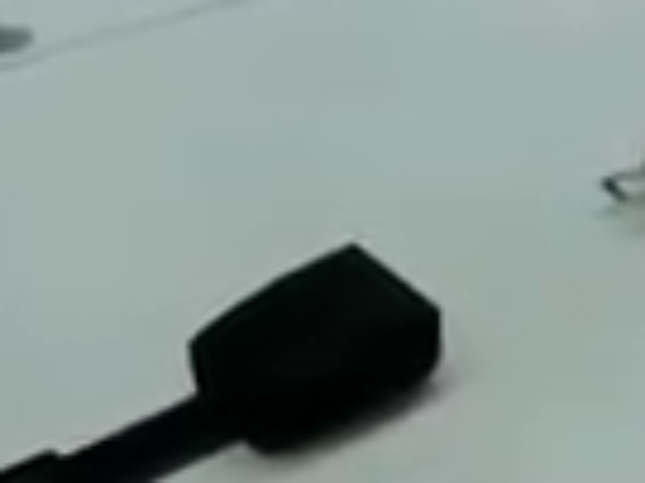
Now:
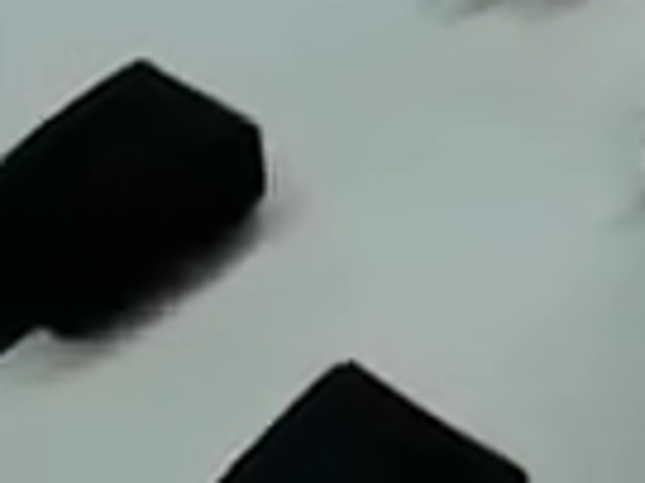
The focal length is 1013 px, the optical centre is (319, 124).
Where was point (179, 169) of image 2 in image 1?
[372, 335]
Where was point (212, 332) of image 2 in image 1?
[378, 464]
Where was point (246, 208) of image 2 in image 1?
[422, 373]
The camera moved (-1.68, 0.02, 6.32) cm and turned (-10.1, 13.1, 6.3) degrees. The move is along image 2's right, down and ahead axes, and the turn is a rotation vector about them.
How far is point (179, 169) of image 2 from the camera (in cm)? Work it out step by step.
Same point in image 1: (372, 335)
Lens distortion: small
With the camera's turn undone = (372, 335) rotated by (10.1, -13.1, -6.3) degrees = (153, 160)
Disparity in x = 153 - 179 = -26 px
Pixels from centre = 153 - 319 = -166 px
Depth = (focal length × move right - pixels from centre × move ahead) / disparity = (1013 × (-1.68) - (-166) × 6.32) / (-26) = (-1701.84 - (-1049.12)) / (-26) = -652.72 / (-26) = 25.1 cm
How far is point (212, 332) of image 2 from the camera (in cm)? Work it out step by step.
Same point in image 1: (378, 464)
Lens distortion: too large to triangulate
Estimated depth ≈ 24.6 cm
